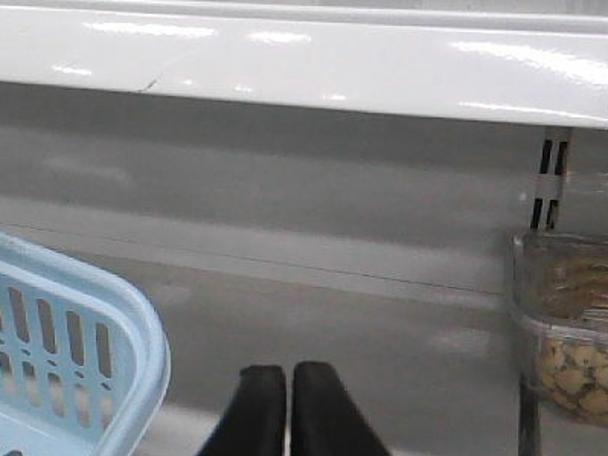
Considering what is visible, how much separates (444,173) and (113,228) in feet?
1.090

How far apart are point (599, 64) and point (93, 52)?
0.192 m

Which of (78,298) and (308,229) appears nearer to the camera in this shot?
(78,298)

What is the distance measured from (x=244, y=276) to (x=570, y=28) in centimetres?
50.7

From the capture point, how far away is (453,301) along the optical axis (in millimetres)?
670

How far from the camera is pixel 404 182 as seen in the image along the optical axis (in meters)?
0.639

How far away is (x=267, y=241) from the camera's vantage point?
0.700 metres

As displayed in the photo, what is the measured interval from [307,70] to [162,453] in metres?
0.317

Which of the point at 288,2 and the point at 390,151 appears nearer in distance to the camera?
the point at 288,2

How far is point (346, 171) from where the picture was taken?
65.0cm

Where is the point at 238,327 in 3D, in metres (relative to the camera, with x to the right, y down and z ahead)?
(-0.056, 0.086, 0.639)

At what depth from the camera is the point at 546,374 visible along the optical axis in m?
0.512

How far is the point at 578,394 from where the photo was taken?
1.670 feet

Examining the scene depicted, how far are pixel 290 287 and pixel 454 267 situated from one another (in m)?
0.151

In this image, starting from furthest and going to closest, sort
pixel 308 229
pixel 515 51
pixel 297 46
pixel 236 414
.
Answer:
pixel 308 229 → pixel 297 46 → pixel 515 51 → pixel 236 414

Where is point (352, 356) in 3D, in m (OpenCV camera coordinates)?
(0.039, 0.103, 0.600)

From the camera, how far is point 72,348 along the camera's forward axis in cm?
40.4

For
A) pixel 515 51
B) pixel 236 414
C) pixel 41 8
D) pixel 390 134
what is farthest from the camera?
pixel 390 134

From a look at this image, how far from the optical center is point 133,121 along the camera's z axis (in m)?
0.688

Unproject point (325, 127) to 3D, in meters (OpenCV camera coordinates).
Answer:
(0.018, -0.085, 0.637)

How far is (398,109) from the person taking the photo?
0.895 feet

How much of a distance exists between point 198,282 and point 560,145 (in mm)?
341
